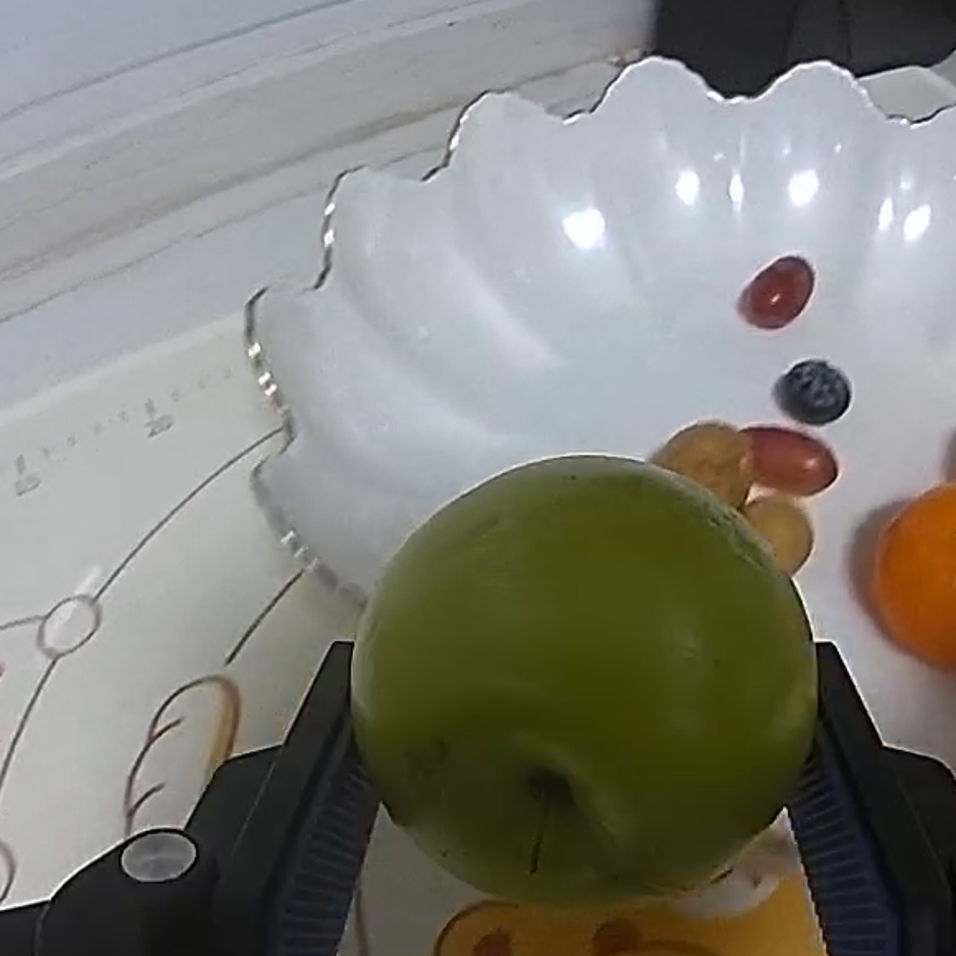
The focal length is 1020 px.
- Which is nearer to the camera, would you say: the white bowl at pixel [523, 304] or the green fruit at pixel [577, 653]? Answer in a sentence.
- The green fruit is closer to the camera.
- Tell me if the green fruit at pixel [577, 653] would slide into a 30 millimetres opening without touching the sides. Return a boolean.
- false
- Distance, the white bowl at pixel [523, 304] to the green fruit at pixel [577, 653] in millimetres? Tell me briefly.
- Best guess: 246 millimetres.
